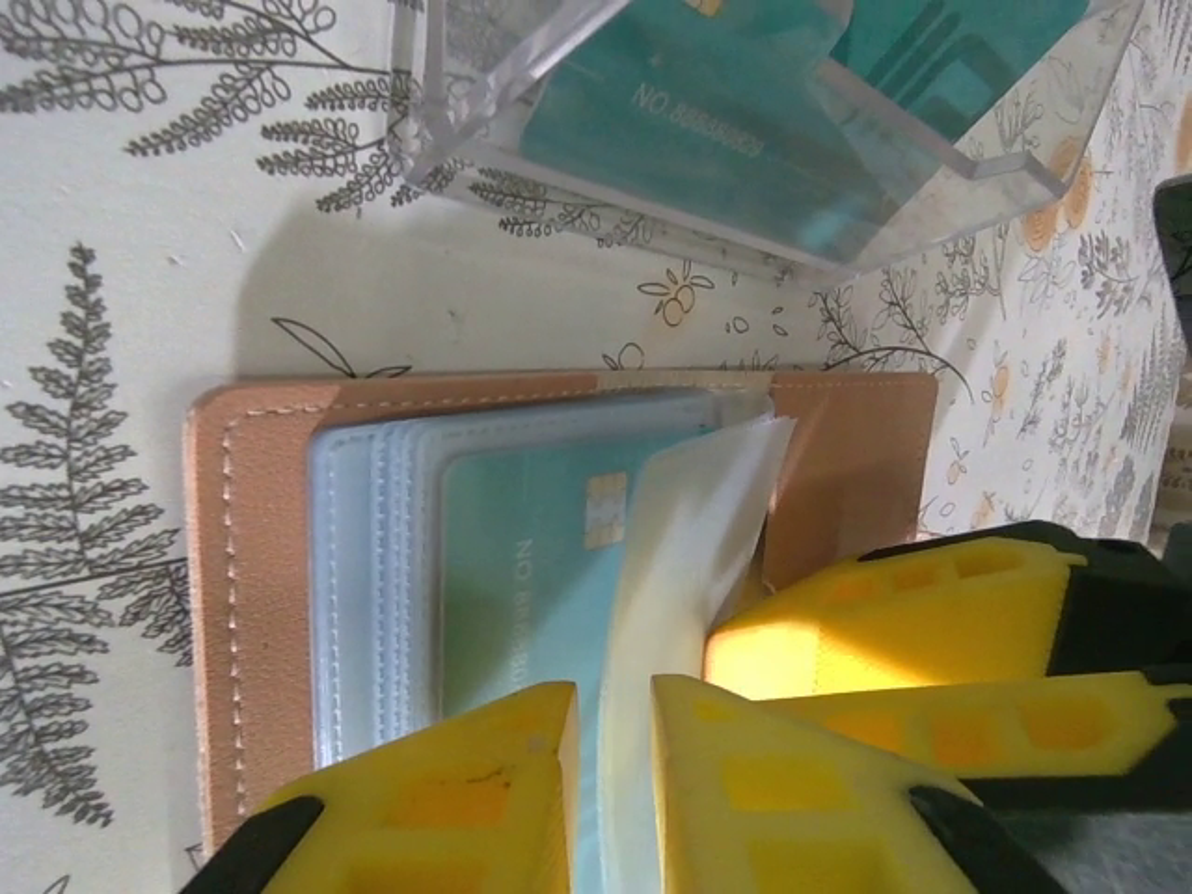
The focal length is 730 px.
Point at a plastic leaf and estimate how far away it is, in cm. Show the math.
Location: (690, 542)
Edge pixels: (600, 856), (722, 428)
Apparent size = √((722 − 600)² + (856 − 428)²) = 445 px
Real size ≈ 7.4 cm
Depth = focal length × real size ÷ apparent size = 730 × 7.4 ÷ 445 = 12.1 cm
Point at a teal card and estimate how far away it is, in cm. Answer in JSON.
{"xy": [531, 559], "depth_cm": 9.8}
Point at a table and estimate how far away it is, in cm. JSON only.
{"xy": [148, 244], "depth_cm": 7.3}
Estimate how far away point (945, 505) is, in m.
0.24
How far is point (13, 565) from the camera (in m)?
0.07
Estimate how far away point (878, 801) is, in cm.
6.1
